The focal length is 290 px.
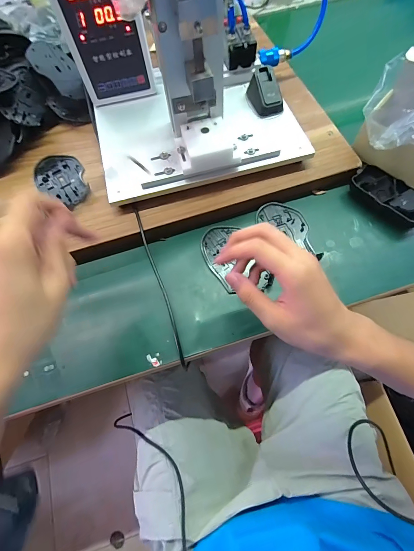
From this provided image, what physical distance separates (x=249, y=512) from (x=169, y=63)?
0.578 m

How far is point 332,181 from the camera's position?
0.436 metres

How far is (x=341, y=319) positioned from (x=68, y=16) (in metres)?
0.495

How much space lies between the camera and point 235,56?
1.473 ft

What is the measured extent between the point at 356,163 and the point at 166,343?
383 millimetres

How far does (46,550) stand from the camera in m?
0.862

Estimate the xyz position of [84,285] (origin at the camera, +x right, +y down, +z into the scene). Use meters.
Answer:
(-0.172, 0.014, 0.402)

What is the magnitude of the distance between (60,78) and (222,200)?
341mm

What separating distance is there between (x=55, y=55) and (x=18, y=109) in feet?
0.382

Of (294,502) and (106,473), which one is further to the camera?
(106,473)

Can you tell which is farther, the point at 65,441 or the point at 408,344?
the point at 65,441

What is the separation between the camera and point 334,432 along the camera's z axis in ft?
1.436

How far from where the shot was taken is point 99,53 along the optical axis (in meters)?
0.412

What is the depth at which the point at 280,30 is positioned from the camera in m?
0.715

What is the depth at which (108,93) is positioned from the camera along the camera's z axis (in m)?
0.463

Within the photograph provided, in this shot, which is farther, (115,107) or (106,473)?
(106,473)

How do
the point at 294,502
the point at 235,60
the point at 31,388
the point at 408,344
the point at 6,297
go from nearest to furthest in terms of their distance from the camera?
1. the point at 6,297
2. the point at 408,344
3. the point at 31,388
4. the point at 294,502
5. the point at 235,60

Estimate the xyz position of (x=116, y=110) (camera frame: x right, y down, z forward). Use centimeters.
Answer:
(-14.9, -27.2, 46.9)

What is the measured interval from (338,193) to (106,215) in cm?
35.2

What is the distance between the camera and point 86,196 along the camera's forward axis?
16.95 inches

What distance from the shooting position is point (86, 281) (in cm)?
40.7

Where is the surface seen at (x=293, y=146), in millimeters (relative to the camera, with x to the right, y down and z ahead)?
(127, -188, 416)

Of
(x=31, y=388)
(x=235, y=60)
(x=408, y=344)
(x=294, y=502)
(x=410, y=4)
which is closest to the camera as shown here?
(x=408, y=344)
